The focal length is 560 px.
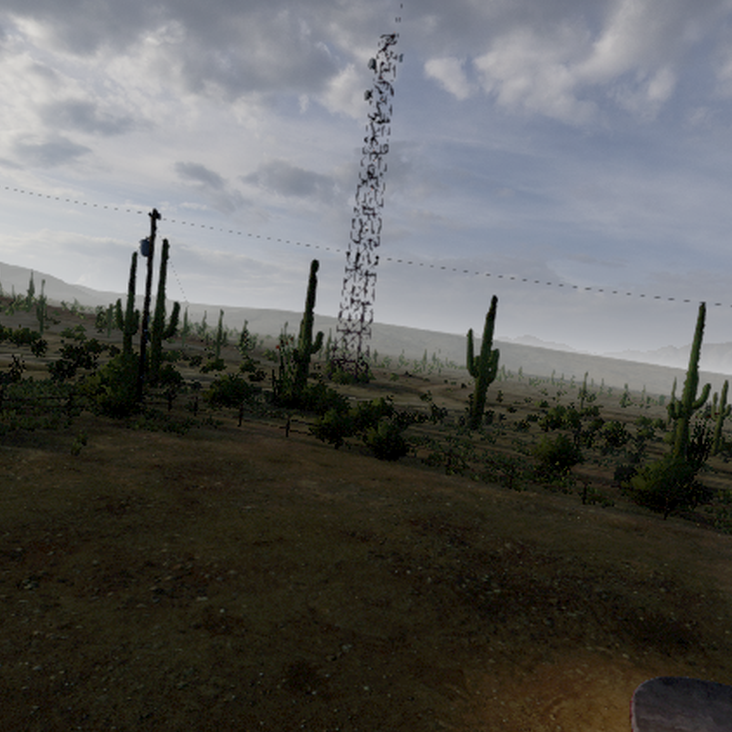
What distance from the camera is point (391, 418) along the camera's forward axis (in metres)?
37.0

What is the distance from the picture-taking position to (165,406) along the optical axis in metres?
28.3

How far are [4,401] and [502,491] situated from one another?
18263 millimetres

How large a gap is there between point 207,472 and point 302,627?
930cm

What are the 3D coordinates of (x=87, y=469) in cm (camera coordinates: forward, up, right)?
(1476, -282, -721)

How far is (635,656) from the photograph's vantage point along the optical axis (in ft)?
25.0

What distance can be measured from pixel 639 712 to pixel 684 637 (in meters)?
2.87

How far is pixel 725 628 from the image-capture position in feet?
29.0

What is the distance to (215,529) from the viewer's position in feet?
36.6

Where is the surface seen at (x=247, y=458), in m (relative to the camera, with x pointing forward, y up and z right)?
(18.70, -3.27, -3.93)

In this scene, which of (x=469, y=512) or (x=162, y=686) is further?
(x=469, y=512)

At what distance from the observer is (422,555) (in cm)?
1077

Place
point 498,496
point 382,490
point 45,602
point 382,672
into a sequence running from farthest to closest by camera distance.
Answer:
point 498,496 → point 382,490 → point 45,602 → point 382,672

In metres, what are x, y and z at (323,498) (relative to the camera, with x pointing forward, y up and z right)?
(14.16, -3.53, -1.06)

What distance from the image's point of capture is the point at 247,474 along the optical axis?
16485mm

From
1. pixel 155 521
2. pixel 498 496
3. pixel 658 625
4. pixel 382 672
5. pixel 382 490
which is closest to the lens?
pixel 382 672

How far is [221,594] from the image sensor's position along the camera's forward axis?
27.2ft

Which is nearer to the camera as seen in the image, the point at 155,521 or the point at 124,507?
the point at 155,521

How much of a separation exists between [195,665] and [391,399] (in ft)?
191

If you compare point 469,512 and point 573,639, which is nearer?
point 573,639

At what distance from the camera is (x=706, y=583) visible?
10.9 meters

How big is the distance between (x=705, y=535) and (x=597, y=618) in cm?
978

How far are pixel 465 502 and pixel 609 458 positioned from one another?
20653mm
